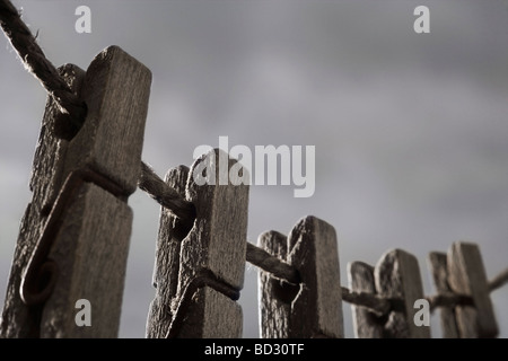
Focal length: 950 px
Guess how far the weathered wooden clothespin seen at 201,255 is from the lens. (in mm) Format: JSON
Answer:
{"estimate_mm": 178}
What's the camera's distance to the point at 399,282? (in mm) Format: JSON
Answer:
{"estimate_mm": 235}
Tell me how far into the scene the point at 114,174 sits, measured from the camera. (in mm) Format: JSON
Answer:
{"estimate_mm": 156}
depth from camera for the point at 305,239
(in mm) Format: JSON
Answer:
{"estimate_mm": 209}
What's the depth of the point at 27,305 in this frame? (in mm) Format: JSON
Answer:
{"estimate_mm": 149}
